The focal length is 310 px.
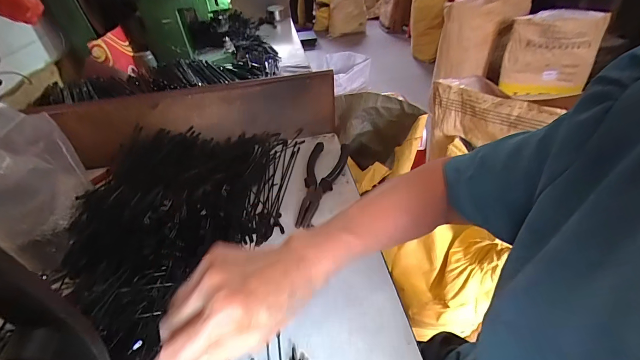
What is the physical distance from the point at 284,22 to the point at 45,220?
3.991ft

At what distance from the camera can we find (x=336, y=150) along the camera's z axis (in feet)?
1.82

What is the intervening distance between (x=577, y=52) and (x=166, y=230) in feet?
6.20

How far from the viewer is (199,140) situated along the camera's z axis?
22.47 inches

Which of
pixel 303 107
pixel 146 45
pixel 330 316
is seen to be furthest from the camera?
pixel 146 45

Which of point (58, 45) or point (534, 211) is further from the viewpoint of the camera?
point (58, 45)

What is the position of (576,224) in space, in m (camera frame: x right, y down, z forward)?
(0.163, 0.028, 0.200)

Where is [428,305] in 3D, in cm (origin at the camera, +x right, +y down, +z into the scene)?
(28.5, 33.0, 82.5)

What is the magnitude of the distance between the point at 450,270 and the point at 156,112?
0.80m

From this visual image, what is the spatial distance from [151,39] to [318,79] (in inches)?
24.05

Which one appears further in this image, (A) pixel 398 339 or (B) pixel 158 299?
(B) pixel 158 299

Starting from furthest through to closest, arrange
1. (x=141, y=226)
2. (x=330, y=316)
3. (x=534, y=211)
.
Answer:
(x=141, y=226) > (x=330, y=316) > (x=534, y=211)

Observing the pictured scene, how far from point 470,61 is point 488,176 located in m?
1.53

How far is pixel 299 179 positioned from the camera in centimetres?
49.9

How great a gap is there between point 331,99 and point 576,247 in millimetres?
441

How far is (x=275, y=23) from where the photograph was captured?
136.5 centimetres

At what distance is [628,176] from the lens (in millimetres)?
180

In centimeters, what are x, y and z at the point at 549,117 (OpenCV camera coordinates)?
(56.2, -15.3, 77.2)

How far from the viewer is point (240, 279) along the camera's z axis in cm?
20.0

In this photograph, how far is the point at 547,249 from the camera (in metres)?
0.21

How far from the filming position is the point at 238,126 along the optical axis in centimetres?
56.0

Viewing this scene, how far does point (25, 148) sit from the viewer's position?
1.164ft

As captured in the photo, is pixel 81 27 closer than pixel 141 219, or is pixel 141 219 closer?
pixel 141 219
